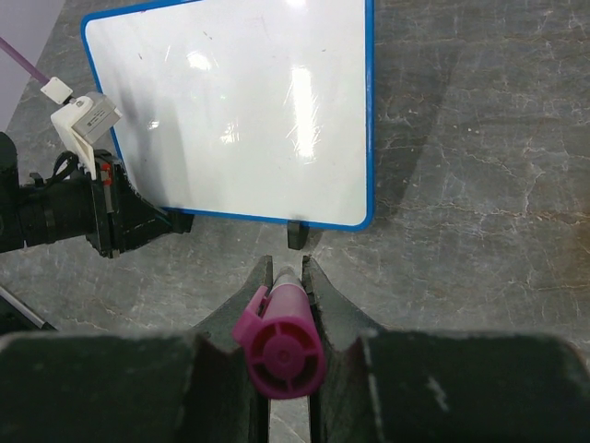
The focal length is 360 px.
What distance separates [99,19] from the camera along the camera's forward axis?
0.347m

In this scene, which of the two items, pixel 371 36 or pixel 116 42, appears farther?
pixel 116 42

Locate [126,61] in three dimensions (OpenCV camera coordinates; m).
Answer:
(-0.166, -0.160, 0.355)

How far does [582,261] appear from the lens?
0.965 ft

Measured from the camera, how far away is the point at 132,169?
1.385ft

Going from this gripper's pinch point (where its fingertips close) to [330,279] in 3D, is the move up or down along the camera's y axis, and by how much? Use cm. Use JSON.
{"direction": "down", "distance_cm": 4.0}

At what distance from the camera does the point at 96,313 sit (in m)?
0.470

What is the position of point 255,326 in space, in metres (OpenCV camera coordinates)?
(-0.008, 0.022, 0.076)

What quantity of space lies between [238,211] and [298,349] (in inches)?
12.41

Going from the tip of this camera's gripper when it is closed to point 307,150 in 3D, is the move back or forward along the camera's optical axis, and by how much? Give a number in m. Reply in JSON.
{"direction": "forward", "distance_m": 0.175}

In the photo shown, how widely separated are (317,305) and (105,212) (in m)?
0.312

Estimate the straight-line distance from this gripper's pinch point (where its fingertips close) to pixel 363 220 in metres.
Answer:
0.196

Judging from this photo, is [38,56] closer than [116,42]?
No

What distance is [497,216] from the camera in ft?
1.059

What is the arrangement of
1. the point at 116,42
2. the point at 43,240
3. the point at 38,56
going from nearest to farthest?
the point at 43,240, the point at 116,42, the point at 38,56

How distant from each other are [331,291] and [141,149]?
14.19 inches

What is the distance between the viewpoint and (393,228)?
1.161ft

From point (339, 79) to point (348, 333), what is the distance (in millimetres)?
258

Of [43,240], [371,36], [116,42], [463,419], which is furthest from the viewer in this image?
[116,42]

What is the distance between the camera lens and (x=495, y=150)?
1.094 ft

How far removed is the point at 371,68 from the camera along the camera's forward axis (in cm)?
27.8

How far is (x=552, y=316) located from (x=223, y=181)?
31.9 cm

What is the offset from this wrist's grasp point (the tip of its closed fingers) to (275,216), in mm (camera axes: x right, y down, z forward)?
(-16, -24, 214)

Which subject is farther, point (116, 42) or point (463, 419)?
point (116, 42)

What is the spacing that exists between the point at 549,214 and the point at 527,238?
27 millimetres

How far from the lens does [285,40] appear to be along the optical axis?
0.291m

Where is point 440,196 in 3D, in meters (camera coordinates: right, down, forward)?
(0.140, -0.025, 0.344)
